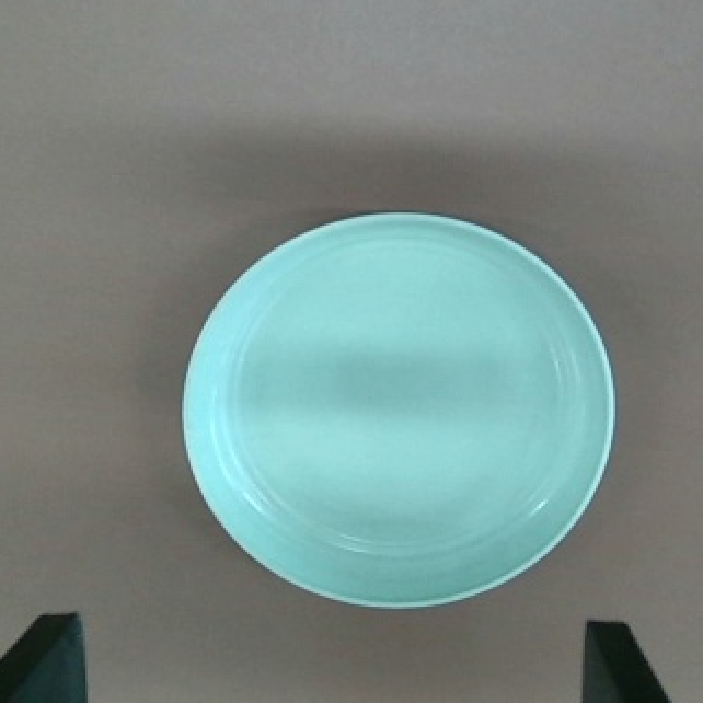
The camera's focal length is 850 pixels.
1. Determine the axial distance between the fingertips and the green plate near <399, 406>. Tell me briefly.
24.9cm ahead.
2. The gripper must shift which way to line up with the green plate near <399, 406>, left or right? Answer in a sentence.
It's right for the green plate near <399, 406>.
